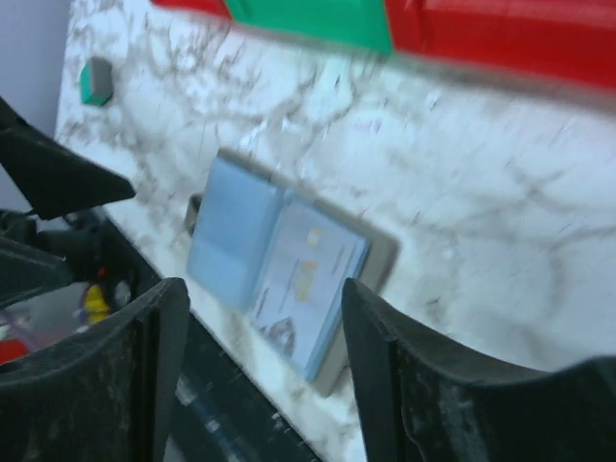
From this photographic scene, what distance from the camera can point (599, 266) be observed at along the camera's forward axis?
161 millimetres

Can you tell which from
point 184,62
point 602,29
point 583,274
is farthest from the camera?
point 184,62

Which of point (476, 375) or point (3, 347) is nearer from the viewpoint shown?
point (476, 375)

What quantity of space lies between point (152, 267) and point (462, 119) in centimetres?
31.8

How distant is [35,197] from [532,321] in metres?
0.28

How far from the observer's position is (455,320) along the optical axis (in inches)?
7.82

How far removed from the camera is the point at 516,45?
0.463 ft

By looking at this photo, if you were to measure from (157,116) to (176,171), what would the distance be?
0.217ft

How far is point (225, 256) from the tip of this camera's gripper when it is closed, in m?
0.15

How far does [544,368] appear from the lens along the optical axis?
174 mm

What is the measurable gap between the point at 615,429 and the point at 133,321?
92mm

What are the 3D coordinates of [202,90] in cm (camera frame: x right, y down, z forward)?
(-8.6, -11.4, 33.5)

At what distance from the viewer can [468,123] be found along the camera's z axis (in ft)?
0.63

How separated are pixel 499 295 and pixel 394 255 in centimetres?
5.4

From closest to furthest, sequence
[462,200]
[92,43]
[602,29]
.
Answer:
1. [602,29]
2. [462,200]
3. [92,43]

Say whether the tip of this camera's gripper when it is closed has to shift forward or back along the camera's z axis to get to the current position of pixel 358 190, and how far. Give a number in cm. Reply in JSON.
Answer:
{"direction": "forward", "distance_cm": 8.5}

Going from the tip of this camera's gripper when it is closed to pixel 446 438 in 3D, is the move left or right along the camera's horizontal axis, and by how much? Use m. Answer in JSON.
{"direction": "right", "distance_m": 0.034}

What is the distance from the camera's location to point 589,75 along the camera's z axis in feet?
0.43

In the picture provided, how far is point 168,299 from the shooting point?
0.378 ft

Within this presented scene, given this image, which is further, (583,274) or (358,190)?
(358,190)

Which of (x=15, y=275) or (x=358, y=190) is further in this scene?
(x=358, y=190)

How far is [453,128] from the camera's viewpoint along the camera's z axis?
19.7cm

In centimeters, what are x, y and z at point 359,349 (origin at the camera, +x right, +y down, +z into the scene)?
(1.2, 2.7, 9.7)

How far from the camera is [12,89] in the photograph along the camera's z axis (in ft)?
1.91

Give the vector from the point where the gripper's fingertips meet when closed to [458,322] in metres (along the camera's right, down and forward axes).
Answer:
(0.085, 0.023, 0.049)

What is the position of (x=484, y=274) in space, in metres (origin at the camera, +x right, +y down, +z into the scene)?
(0.077, 0.019, 0.189)

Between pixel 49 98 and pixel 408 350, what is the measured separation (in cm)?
72.0
